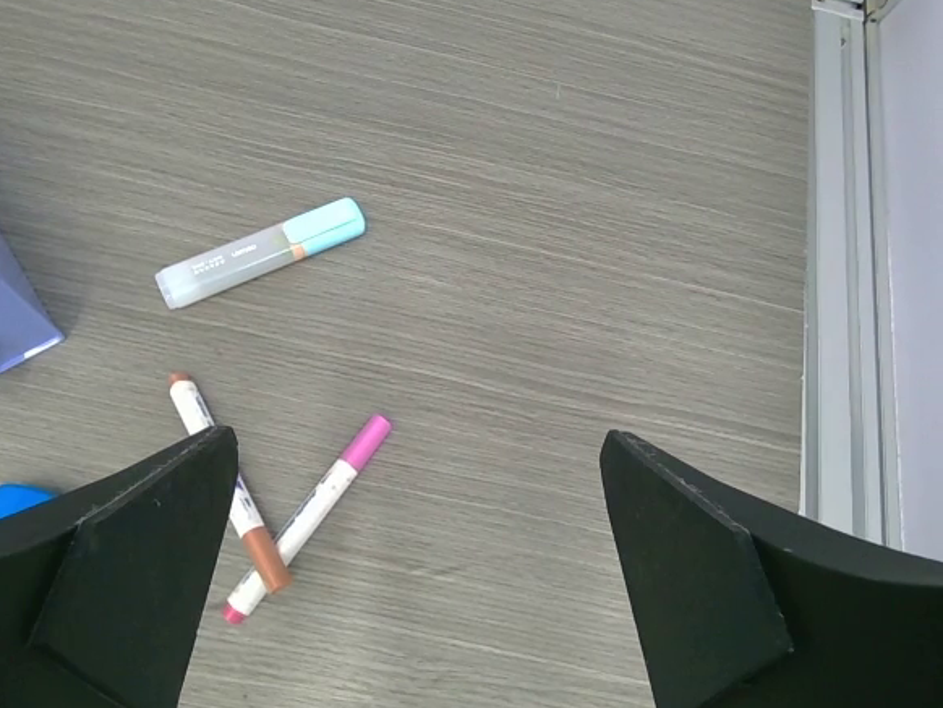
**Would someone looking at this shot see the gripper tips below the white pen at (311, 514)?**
No.

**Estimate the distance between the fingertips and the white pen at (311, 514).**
It's 18.2 centimetres.

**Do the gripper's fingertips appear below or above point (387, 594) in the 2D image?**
In the 2D image, the gripper's fingertips are above point (387, 594).

